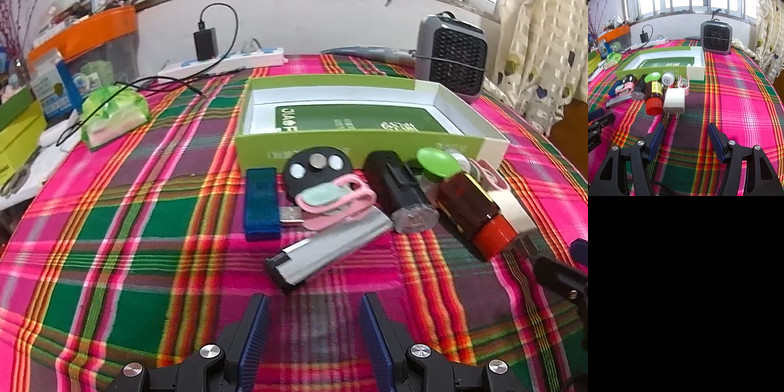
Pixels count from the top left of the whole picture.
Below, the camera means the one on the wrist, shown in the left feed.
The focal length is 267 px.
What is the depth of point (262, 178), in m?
0.17
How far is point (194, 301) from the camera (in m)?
0.13
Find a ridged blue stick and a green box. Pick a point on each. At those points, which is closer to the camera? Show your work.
Ridged blue stick: pixel (262, 207), depth ~ 15.3 cm
Green box: pixel (370, 141), depth ~ 18.1 cm
Compare the depths: 15.3 < 18.1
Closer: ridged blue stick
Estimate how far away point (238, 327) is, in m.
0.09
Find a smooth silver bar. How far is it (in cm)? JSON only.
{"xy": [328, 250], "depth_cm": 14.1}
